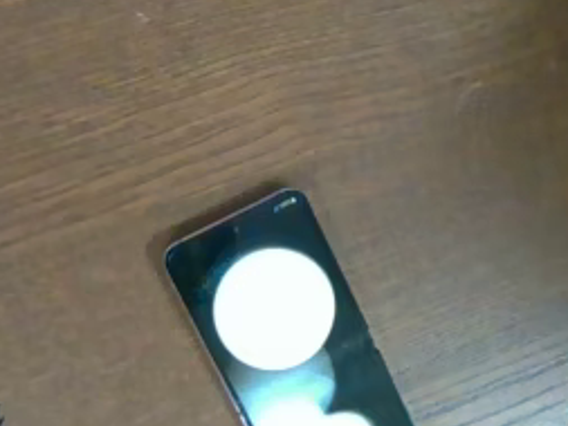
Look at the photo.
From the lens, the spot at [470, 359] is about 364 mm away.
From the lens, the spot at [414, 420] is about 359 mm away.
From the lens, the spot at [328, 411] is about 345 mm away.
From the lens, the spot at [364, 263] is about 354 mm away.
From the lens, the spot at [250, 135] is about 344 mm away.
